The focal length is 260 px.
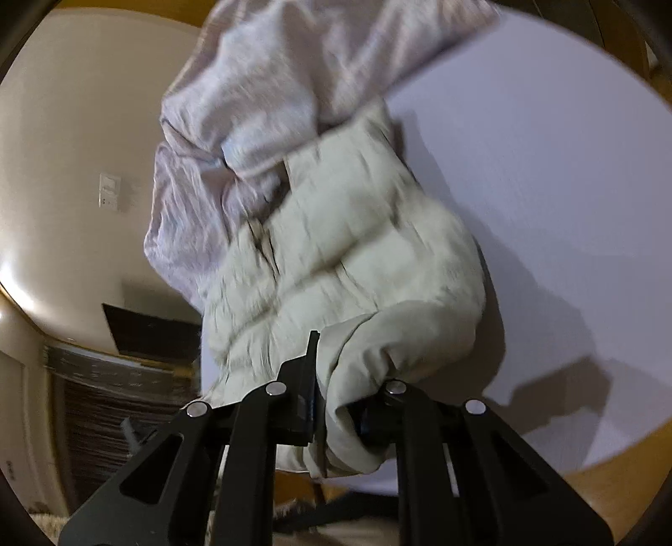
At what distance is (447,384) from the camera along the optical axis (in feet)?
0.753

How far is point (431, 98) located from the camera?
288 mm

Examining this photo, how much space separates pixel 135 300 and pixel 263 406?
151.4 cm

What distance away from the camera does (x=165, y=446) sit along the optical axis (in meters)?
0.050

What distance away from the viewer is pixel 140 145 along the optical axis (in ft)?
1.514

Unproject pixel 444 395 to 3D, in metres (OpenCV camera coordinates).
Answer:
(0.113, 0.127, 0.228)

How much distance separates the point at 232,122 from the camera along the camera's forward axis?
0.391 meters

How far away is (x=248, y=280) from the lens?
39.2 centimetres

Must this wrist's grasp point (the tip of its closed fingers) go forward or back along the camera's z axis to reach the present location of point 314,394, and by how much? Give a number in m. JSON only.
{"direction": "back", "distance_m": 0.044}

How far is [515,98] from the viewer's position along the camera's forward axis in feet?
0.647

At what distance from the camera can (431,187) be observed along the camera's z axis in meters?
0.280

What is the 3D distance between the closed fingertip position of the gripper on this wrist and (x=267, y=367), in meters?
0.231

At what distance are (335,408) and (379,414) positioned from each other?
1.5 cm

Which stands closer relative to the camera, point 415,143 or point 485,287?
point 485,287

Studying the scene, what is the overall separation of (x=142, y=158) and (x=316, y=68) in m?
0.530

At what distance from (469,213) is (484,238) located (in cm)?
3.3

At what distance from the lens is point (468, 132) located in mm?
247

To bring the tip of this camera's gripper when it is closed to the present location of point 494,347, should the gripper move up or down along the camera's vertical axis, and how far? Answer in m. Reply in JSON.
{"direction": "down", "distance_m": 0.034}

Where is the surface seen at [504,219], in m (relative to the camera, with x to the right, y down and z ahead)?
(0.167, -0.053, 0.212)

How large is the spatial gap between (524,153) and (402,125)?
0.186 metres

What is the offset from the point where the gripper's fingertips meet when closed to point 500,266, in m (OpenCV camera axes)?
(0.157, -0.042, 0.082)

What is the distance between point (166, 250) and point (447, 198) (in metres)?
0.745

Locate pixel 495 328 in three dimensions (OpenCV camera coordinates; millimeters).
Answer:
(151, 53, 206)

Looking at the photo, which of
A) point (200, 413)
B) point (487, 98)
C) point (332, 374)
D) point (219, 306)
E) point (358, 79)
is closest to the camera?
point (200, 413)

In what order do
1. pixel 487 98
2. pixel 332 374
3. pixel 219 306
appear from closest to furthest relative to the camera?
pixel 332 374
pixel 487 98
pixel 219 306

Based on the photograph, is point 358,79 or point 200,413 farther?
point 358,79
